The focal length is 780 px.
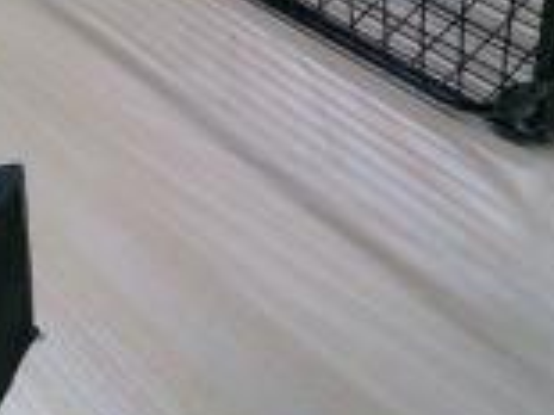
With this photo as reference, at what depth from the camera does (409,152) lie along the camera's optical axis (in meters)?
0.230

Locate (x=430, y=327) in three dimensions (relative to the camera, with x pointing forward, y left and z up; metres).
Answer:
(0.201, -0.039, -0.030)

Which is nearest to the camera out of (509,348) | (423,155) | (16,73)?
(509,348)

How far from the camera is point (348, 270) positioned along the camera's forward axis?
0.213 m

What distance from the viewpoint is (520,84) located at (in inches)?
9.07

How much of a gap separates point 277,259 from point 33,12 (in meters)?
0.148

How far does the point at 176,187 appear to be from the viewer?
237 millimetres

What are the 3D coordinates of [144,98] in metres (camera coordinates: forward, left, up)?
(0.258, 0.045, 0.037)

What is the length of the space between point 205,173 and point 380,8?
84 millimetres

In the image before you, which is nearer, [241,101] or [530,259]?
[530,259]

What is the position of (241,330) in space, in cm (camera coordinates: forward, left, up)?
(20.9, 1.0, -3.2)

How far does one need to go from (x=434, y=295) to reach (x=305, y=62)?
91mm

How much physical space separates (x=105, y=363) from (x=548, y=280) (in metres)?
0.118

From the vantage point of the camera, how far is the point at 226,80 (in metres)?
0.256

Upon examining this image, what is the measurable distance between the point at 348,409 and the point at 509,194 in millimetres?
74

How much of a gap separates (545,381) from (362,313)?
4.6 cm

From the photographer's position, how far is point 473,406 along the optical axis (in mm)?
189

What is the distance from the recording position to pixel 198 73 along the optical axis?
0.260m

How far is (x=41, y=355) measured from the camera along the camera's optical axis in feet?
0.702

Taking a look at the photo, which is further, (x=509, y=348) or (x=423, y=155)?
(x=423, y=155)

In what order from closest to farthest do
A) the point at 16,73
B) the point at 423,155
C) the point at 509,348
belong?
1. the point at 509,348
2. the point at 423,155
3. the point at 16,73

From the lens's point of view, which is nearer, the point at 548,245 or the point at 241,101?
the point at 548,245

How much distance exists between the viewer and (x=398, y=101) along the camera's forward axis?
0.788 feet
